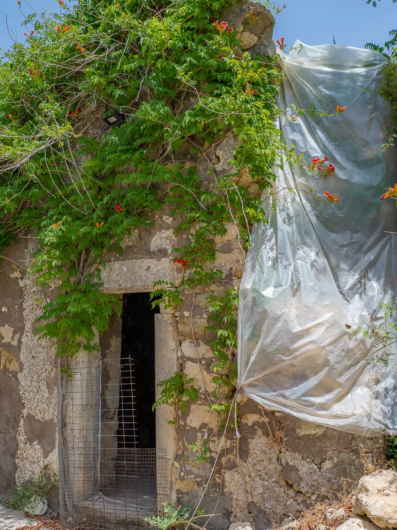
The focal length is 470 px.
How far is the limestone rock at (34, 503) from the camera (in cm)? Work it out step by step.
Edge pixels: (24, 508), (47, 507)
Actual size ≈ 21.3 cm
Size in the image = sqrt((47 - 24)^2 + (508 - 507)^2) = 23 px
Depth = focal length * actual size / size in the image = 470 * 21.3 / 23 = 435.3 cm
